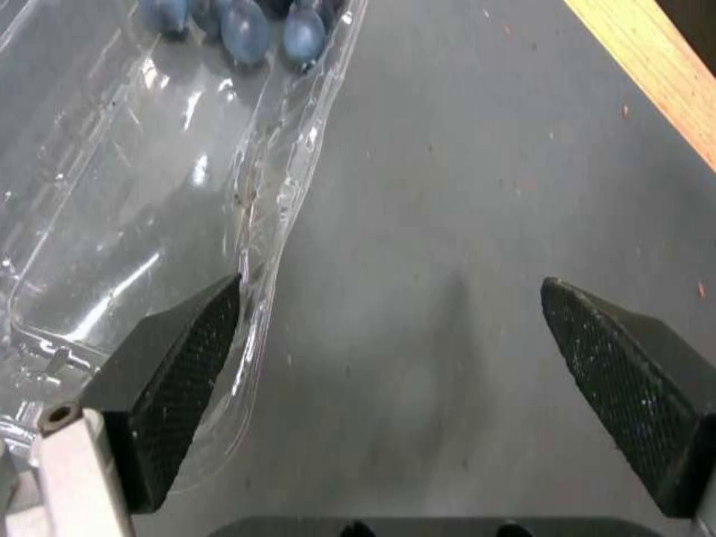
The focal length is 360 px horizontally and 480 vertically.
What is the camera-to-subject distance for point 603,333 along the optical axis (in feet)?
0.304

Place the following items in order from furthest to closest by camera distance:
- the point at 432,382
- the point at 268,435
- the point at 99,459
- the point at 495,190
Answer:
1. the point at 495,190
2. the point at 432,382
3. the point at 268,435
4. the point at 99,459

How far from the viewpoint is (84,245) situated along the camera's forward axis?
0.425 feet

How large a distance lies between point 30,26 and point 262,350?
5.49 inches

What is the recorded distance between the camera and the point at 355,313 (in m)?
0.147

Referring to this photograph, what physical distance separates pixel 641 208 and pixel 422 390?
0.586 feet

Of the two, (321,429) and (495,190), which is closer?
(321,429)

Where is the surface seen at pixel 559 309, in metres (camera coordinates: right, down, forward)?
(0.062, 0.009, 0.112)

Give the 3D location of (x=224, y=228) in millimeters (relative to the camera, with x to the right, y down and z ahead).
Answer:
(-55, -13, 145)

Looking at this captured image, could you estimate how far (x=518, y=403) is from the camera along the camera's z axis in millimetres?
155

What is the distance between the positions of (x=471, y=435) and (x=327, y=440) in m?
0.058

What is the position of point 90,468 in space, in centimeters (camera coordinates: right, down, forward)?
(-4.5, 2.5, 6.1)

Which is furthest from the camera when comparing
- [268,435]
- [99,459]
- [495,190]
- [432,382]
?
[495,190]

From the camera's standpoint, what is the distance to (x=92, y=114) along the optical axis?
0.144 metres

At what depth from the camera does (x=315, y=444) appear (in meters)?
0.128

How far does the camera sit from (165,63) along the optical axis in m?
0.161

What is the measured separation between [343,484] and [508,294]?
0.100 m

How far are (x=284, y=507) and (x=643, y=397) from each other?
0.103 metres

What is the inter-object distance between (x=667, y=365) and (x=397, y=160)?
12.5 cm

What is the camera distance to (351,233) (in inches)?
6.22

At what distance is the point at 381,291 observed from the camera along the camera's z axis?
0.153m

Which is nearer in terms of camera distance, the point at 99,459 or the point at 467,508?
the point at 99,459
